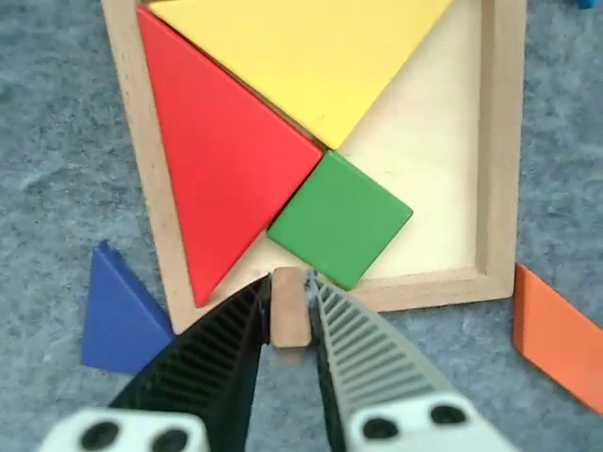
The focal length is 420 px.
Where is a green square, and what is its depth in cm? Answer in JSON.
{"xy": [340, 217], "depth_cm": 14.1}
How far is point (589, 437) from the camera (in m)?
0.18
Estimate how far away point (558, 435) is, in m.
0.18
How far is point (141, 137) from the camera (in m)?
0.13
